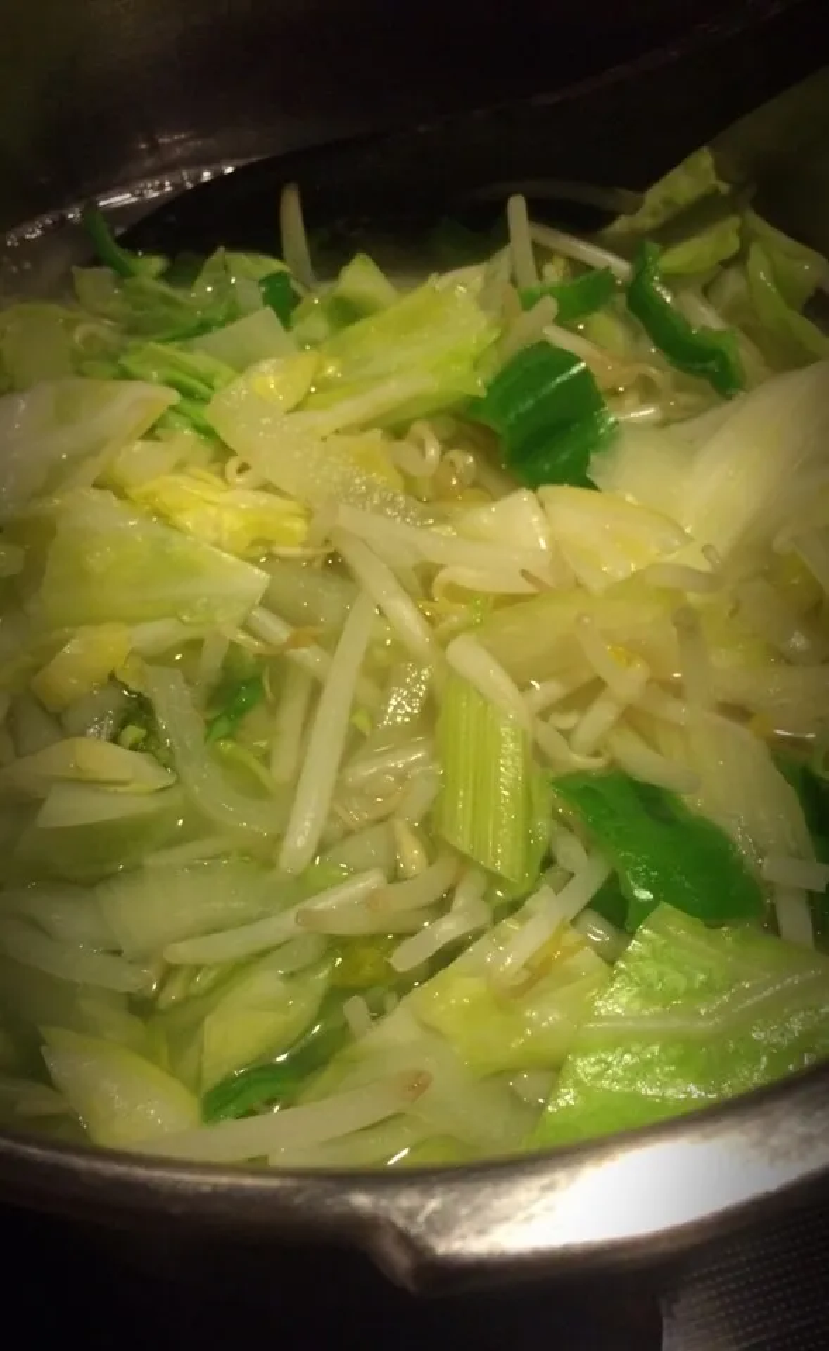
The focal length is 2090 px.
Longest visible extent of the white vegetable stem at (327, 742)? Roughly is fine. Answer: ~5 cm
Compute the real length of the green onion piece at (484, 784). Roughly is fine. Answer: ~4 cm
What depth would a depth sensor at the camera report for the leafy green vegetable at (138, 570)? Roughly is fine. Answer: ~38 cm
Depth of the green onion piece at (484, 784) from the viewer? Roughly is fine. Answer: ~35 cm
